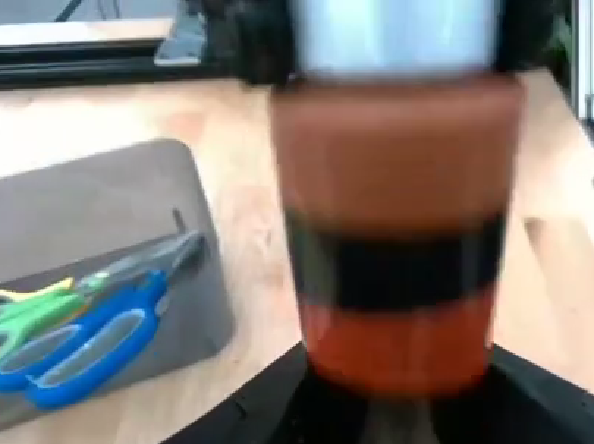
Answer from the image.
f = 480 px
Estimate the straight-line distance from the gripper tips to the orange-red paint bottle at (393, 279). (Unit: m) 0.046 m
